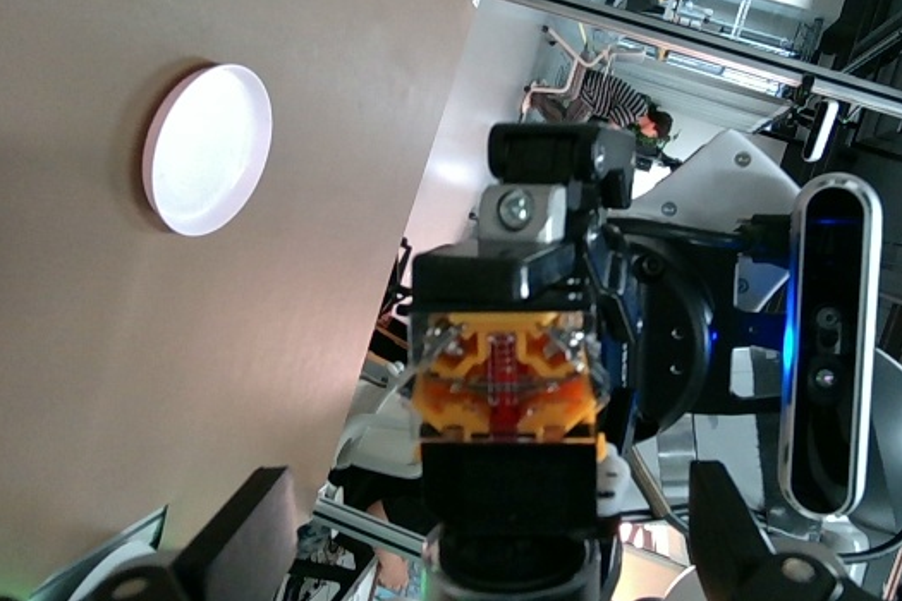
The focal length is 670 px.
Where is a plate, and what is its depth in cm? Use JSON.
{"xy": [210, 134], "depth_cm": 69.4}
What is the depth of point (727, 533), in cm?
11.8
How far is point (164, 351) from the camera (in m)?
0.746
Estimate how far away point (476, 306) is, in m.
0.152
